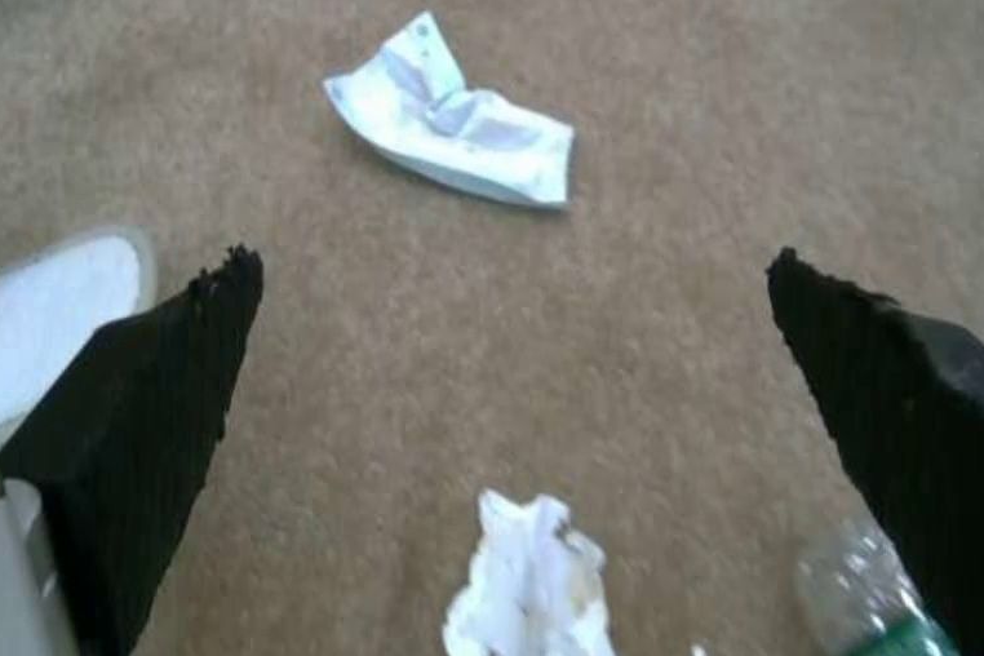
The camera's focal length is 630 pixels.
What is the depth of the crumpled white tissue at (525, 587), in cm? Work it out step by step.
Actual size ≈ 6.2 cm
Opposite edges: (462, 587), (604, 587)
Apparent size = 604 − 462 = 142 px
Distance from the camera = focal length × actual size / apparent size = 630 × 6.2 / 142 = 27.5 cm
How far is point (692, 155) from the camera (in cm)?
42.6
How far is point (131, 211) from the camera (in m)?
0.375
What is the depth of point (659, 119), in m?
0.444
